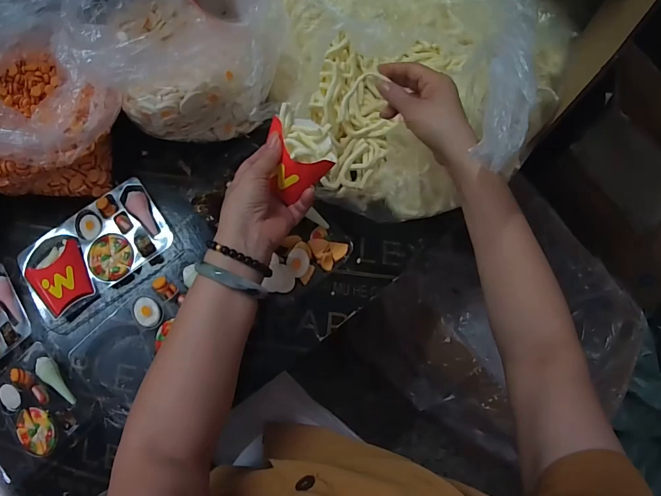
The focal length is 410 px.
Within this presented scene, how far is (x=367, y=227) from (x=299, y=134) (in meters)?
0.167

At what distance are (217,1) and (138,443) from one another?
0.482 m

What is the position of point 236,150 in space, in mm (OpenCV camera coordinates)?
(-124, -130, 519)

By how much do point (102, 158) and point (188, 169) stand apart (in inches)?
4.64

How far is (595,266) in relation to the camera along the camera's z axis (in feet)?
2.639

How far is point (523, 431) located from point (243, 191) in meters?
0.335

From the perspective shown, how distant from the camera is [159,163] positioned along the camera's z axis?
505 mm

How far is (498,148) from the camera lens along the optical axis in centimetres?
28.1

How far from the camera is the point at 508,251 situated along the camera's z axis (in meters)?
0.344

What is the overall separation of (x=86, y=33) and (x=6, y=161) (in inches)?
7.15

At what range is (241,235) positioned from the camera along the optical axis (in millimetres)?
357

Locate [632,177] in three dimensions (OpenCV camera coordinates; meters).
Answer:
(0.733, -0.156, 0.766)

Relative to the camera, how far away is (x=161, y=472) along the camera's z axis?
0.867ft

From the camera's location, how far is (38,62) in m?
0.442

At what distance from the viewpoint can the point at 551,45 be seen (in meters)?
0.441

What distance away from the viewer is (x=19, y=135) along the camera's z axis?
12.69 inches

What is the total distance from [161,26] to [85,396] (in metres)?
0.504

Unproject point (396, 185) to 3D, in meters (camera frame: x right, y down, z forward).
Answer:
(0.082, -0.076, 0.494)
